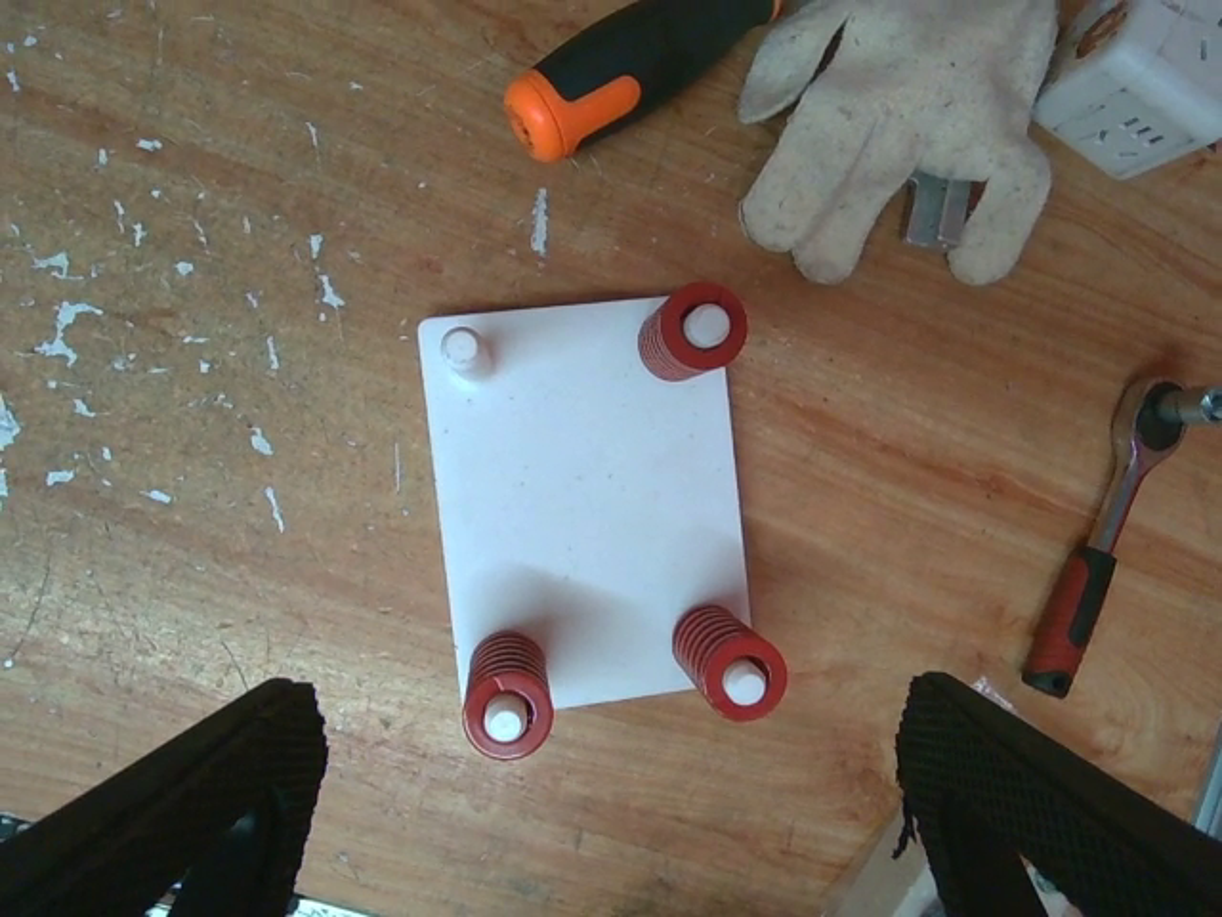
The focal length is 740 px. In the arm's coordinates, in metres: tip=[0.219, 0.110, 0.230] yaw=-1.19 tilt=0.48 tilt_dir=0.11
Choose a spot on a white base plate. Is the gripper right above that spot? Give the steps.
White base plate: at (587, 486)
Spot straight below the gripper: (549, 534)
Offset right in the picture ~ 0.016 m
Offset up in the picture ~ 0.018 m
Picture right, in the arm's axes = (cos(yaw), sin(yaw)) = (cos(-1.19), sin(-1.19)) = (0.372, -0.928)
Picture up, in the arm's axes = (-sin(yaw), cos(yaw)) = (0.928, 0.372)
Move = offset right * picture right + offset up * picture up = 0.016 * (0.372, -0.928) + 0.018 * (0.928, 0.372) = (0.023, -0.008) m
Target = tip + move = (0.219, 0.110) + (0.023, -0.008) = (0.242, 0.102) m
Length of the move = sqrt(0.023**2 + (-0.008)**2) = 0.024 m
Lined up (within 0.02 m)? 0.024 >= 0.02, so no
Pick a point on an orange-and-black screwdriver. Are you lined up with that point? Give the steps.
Orange-and-black screwdriver: at (634, 58)
Spot straight below the gripper: (549, 534)
Offset right in the picture ~ 0.032 m
Offset up in the picture ~ 0.178 m
Picture right, in the arm's axes = (cos(yaw), sin(yaw)) = (cos(-1.19), sin(-1.19)) = (0.372, -0.928)
Picture up, in the arm's axes = (-sin(yaw), cos(yaw)) = (0.928, 0.372)
Move = offset right * picture right + offset up * picture up = 0.032 * (0.372, -0.928) + 0.178 * (0.928, 0.372) = (0.177, 0.037) m
Target = tip + move = (0.219, 0.110) + (0.177, 0.037) = (0.396, 0.147) m
Length of the move = sqrt(0.177**2 + 0.037**2) = 0.181 m
Lined up (within 0.02 m)? 0.181 >= 0.02, so no
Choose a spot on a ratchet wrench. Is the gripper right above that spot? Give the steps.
Ratchet wrench: at (1159, 409)
Spot straight below the gripper: (549, 534)
Offset right in the picture ~ 0.268 m
Offset up in the picture ~ 0.049 m
Picture right, in the arm's axes = (cos(yaw), sin(yaw)) = (cos(-1.19), sin(-1.19)) = (0.372, -0.928)
Picture up, in the arm's axes = (-sin(yaw), cos(yaw)) = (0.928, 0.372)
Move = offset right * picture right + offset up * picture up = 0.268 * (0.372, -0.928) + 0.049 * (0.928, 0.372) = (0.145, -0.230) m
Target = tip + move = (0.219, 0.110) + (0.145, -0.230) = (0.364, -0.120) m
Length of the move = sqrt(0.145**2 + (-0.230)**2) = 0.272 m
Lined up (within 0.02 m)? 0.272 >= 0.02, so no
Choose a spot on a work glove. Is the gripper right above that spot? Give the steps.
Work glove: at (927, 86)
Spot straight below the gripper: (549, 534)
Offset right in the picture ~ 0.141 m
Offset up in the picture ~ 0.167 m
Picture right, in the arm's axes = (cos(yaw), sin(yaw)) = (cos(-1.19), sin(-1.19)) = (0.372, -0.928)
Picture up, in the arm's axes = (-sin(yaw), cos(yaw)) = (0.928, 0.372)
Move = offset right * picture right + offset up * picture up = 0.141 * (0.372, -0.928) + 0.167 * (0.928, 0.372) = (0.207, -0.069) m
Target = tip + move = (0.219, 0.110) + (0.207, -0.069) = (0.426, 0.041) m
Length of the move = sqrt(0.207**2 + (-0.069)**2) = 0.218 m
Lined up (within 0.02 m)? 0.218 >= 0.02, so no
